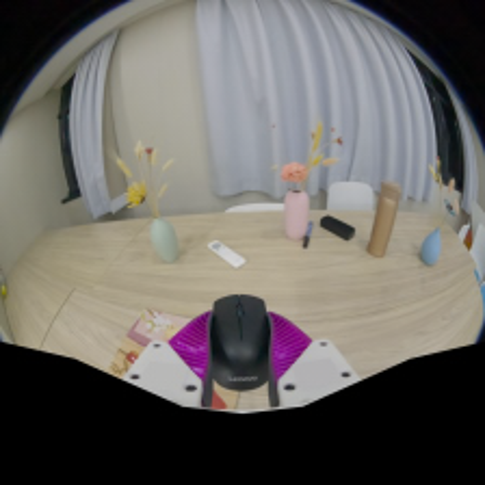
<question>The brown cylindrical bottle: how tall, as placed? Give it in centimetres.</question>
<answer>It stands 20.9cm high.</answer>
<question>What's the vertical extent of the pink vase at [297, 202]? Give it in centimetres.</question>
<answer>Its top is 14.7cm up.</answer>
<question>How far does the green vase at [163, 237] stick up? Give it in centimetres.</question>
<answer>It's 13.2cm tall.</answer>
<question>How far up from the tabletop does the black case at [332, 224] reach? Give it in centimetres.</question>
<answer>It stands 3.7cm high.</answer>
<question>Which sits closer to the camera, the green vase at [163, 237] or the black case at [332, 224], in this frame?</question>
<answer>The green vase is closest.</answer>
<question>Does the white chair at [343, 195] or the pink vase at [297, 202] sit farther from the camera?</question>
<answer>The white chair, I'd say.</answer>
